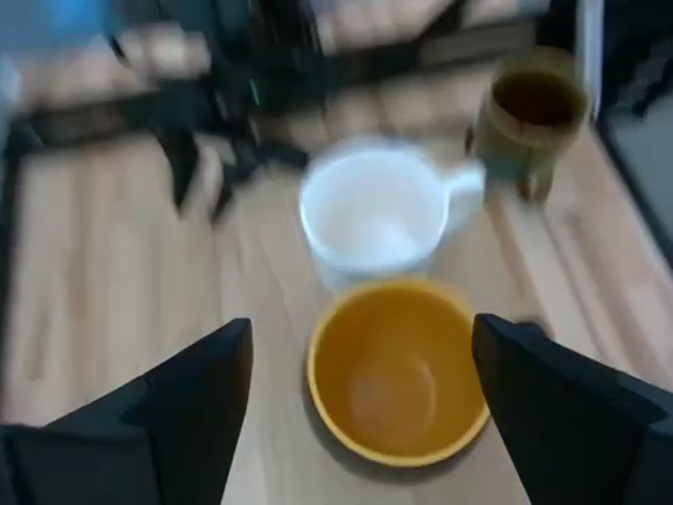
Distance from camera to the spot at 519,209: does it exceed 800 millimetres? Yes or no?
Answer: No.
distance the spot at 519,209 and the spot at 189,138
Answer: 37.6 centimetres.
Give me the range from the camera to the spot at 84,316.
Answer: 50.2 centimetres.
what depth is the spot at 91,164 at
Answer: 59.5 centimetres.
